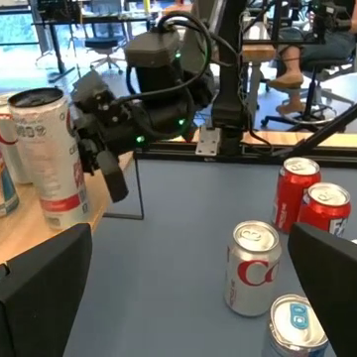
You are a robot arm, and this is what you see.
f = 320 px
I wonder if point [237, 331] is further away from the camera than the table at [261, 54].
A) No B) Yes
A)
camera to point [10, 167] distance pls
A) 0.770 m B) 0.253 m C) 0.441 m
C)
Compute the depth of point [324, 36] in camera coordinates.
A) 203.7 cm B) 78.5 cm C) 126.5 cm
A)
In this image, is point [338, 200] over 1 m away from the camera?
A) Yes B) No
B)
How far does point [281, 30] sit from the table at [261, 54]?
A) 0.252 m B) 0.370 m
B)
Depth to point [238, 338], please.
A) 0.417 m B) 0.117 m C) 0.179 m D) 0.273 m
A)
